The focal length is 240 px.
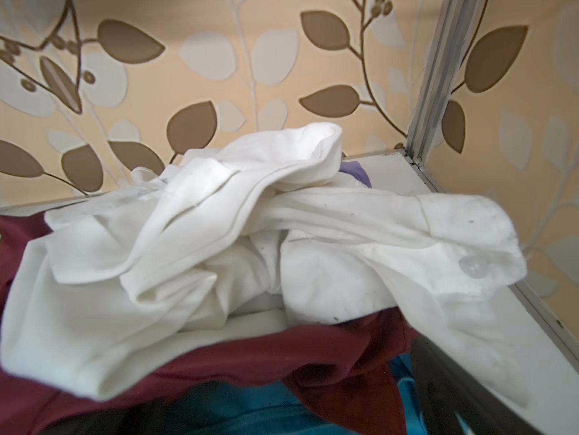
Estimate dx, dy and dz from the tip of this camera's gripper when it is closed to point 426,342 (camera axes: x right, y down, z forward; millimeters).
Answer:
(49, -7, -9)

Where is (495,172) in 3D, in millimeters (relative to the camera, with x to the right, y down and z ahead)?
(298, -61, 350)

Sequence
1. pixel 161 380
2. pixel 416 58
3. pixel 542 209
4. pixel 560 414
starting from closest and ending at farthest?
pixel 161 380
pixel 560 414
pixel 542 209
pixel 416 58

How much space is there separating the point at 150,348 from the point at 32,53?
1.547 ft

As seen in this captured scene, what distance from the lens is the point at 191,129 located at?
0.427m

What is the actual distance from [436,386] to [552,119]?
0.350 meters

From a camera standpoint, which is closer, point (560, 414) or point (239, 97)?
point (560, 414)

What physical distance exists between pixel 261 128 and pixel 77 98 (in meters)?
0.290

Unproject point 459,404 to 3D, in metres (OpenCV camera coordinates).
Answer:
(0.046, 0.048, 0.067)

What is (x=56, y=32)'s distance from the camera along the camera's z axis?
322 mm

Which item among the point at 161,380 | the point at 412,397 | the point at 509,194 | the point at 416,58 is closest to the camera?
the point at 161,380

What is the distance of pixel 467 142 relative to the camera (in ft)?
1.280

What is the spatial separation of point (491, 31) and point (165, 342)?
485 millimetres

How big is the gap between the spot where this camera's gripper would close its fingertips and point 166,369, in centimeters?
4.6

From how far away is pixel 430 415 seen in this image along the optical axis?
0.269ft

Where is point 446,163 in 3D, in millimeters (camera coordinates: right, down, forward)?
(287, -92, 442)

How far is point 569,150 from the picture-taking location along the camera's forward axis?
0.260 m

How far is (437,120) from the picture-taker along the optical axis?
44.1 cm

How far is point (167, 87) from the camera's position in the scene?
0.379 m

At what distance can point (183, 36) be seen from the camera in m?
0.340

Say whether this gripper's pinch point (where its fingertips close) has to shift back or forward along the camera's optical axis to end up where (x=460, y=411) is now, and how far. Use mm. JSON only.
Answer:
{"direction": "back", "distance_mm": 28}

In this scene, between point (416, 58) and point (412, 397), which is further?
point (416, 58)

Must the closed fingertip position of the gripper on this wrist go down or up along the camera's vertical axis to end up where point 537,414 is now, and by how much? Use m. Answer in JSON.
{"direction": "down", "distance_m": 0.104}

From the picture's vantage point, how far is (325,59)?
0.380 m

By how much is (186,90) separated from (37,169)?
1.060 feet

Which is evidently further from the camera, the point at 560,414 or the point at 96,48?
the point at 96,48

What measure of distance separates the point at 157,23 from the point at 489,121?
485 mm
